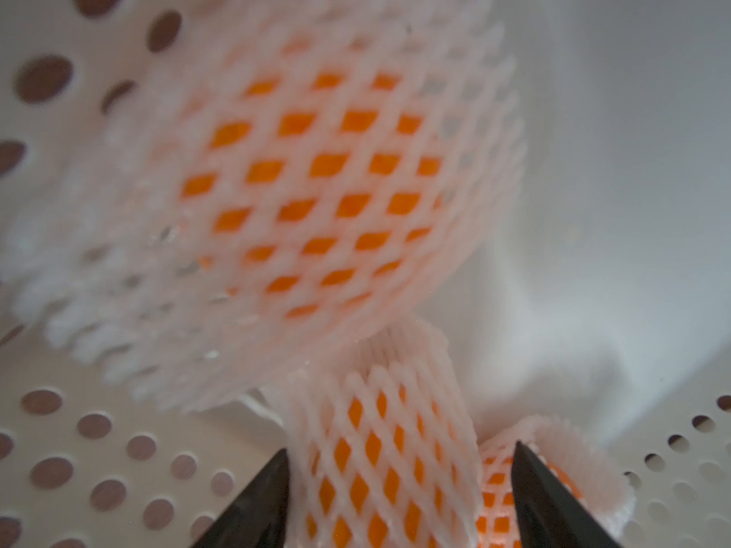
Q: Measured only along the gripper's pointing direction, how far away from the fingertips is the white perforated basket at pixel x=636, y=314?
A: 6.0 centimetres from the fingertips.
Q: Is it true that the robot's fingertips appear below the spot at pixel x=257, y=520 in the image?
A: No.
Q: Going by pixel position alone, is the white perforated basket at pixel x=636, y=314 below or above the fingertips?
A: In the picture, the white perforated basket at pixel x=636, y=314 is above the fingertips.
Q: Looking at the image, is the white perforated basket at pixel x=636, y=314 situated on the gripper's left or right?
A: Easy: right.
